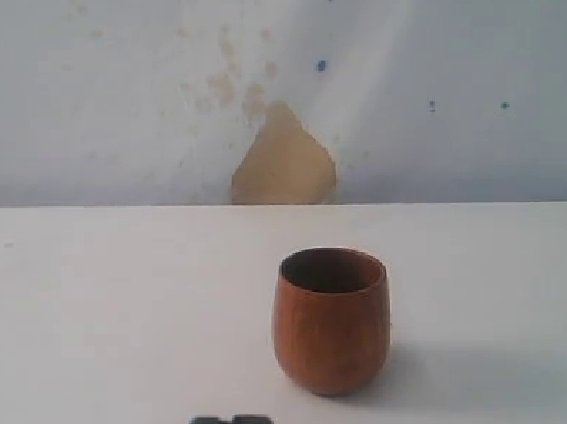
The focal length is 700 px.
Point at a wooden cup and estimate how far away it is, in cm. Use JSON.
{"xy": [331, 318], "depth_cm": 41.0}
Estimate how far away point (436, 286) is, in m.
0.570
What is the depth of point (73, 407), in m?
0.438
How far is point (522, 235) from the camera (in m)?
0.654
